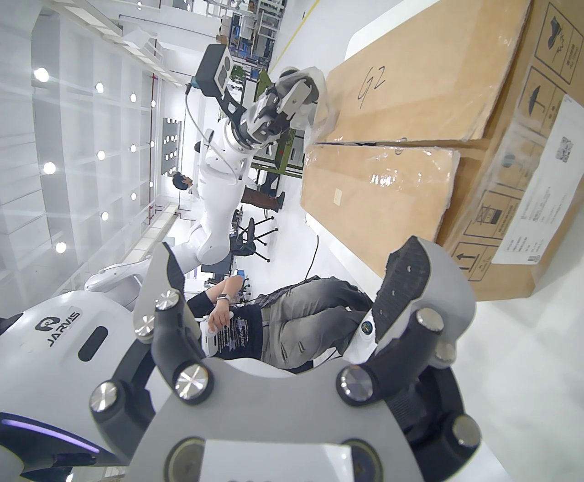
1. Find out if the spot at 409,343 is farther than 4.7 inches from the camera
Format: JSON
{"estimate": false}
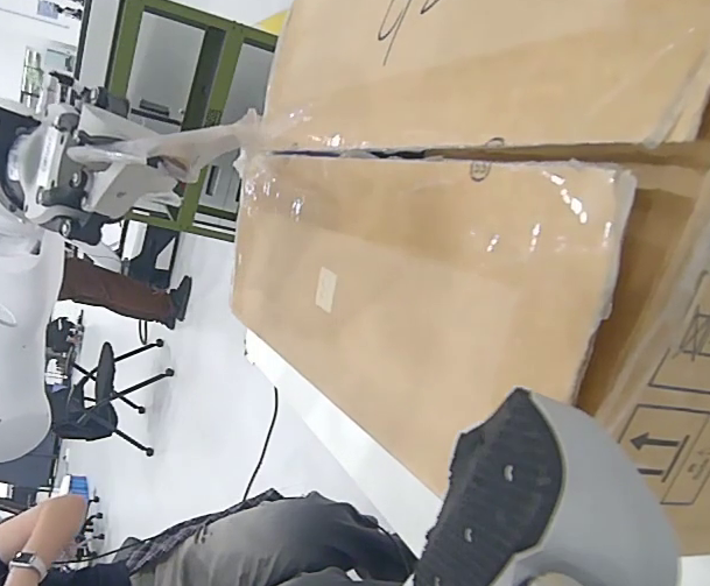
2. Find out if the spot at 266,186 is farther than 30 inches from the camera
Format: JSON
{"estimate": false}
